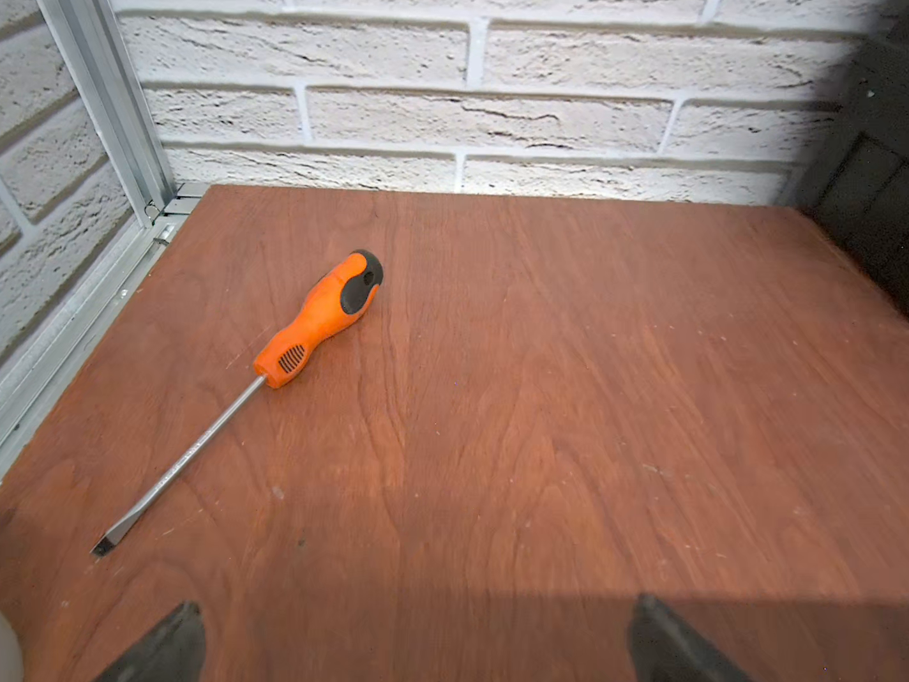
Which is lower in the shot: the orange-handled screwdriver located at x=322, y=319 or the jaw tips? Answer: The jaw tips.
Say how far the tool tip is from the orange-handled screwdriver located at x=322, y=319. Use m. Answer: 0.181 m.
